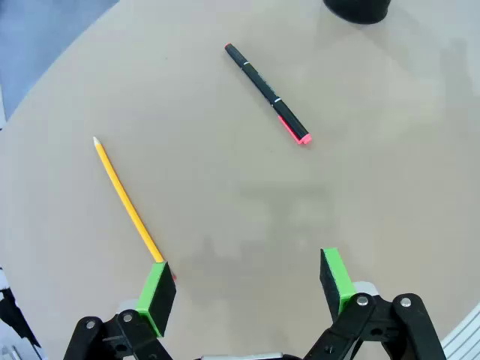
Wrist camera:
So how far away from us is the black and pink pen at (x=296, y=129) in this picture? 9.6 inches
